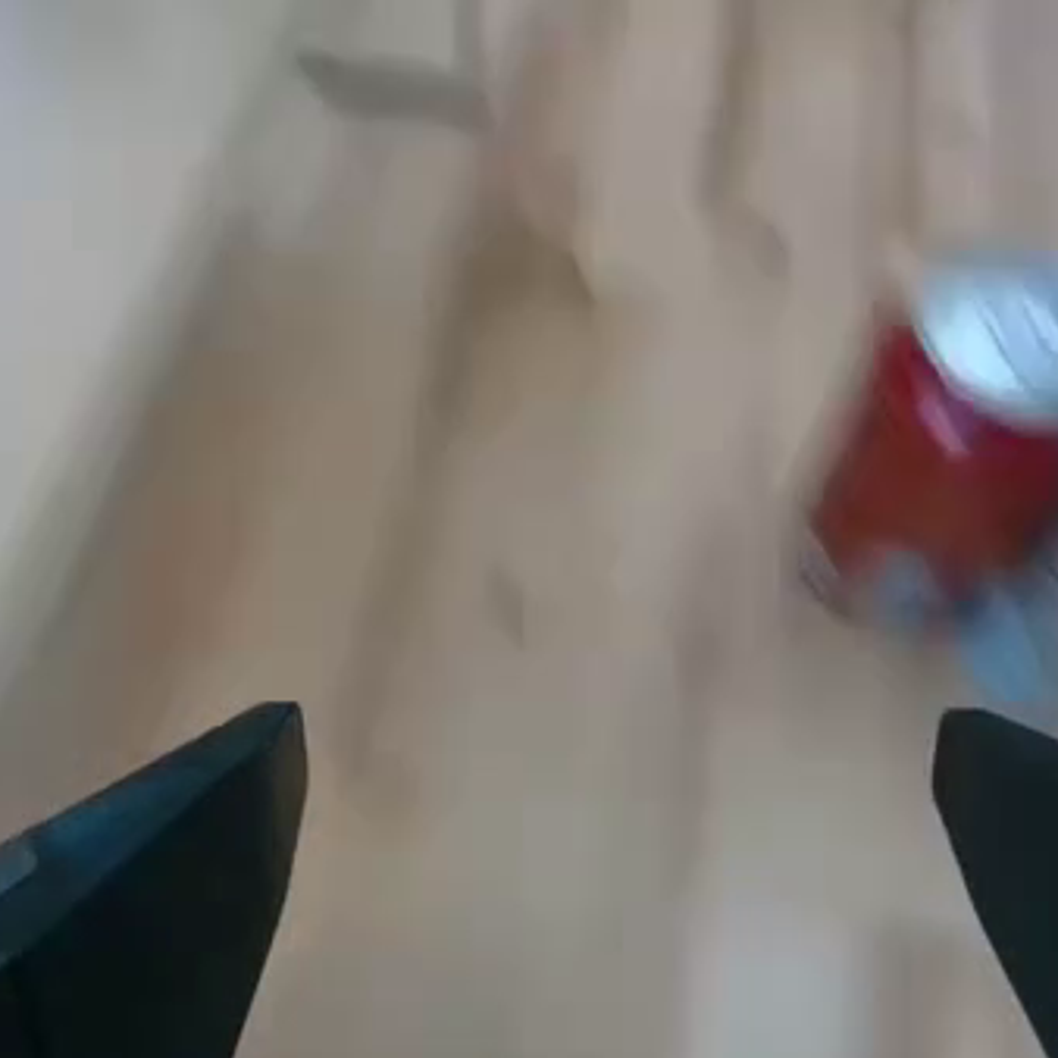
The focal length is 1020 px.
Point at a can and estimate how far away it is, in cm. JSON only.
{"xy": [1006, 355], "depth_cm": 25.1}
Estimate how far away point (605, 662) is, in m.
0.344
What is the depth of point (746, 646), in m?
0.347
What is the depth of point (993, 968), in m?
0.301
